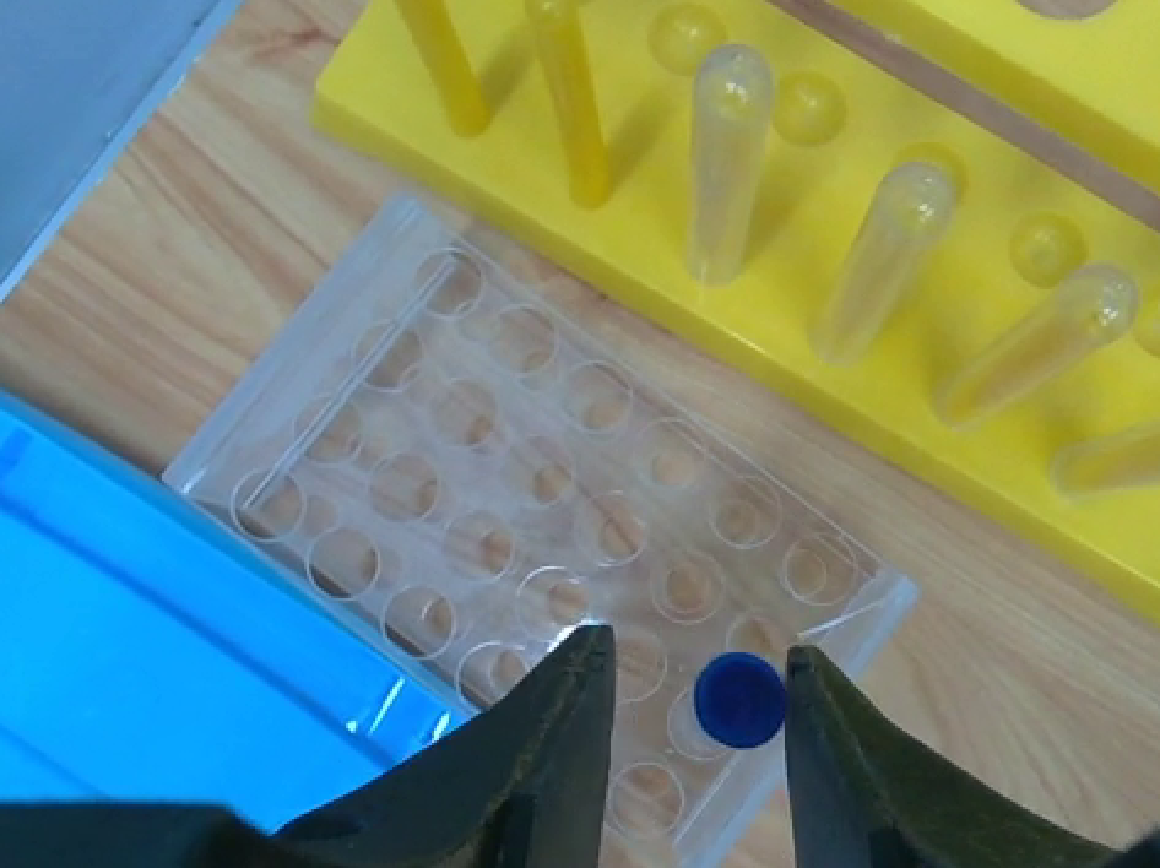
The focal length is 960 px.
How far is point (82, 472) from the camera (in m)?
0.207
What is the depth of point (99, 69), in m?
0.258
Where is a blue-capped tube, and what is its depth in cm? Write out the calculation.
Location: (739, 700)
Endpoints: (738, 653), (738, 749)
Apparent size = 749 - 653 = 96 px
Real size ≈ 1.4 cm
Depth = focal length · real size / apparent size = 960 · 1.4 / 96 = 14.0 cm
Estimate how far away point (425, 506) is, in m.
0.220
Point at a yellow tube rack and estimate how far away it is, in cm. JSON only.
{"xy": [992, 45], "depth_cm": 13.9}
